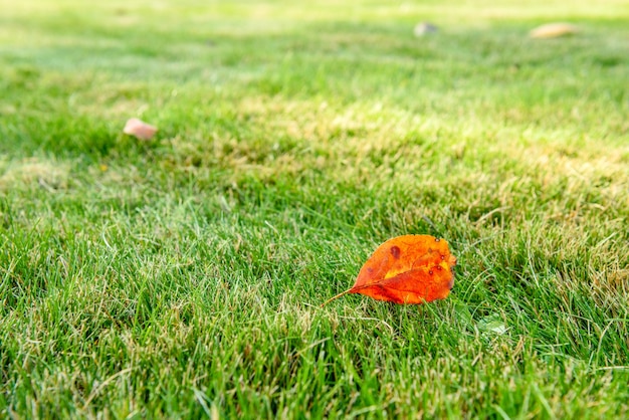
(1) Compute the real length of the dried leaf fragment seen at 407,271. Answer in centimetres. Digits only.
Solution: 8.9
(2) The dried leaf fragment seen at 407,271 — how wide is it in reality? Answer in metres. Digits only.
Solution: 0.043
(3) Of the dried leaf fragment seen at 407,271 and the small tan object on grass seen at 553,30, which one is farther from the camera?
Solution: small tan object on grass
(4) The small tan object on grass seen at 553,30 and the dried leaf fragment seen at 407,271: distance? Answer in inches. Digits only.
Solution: 35.9
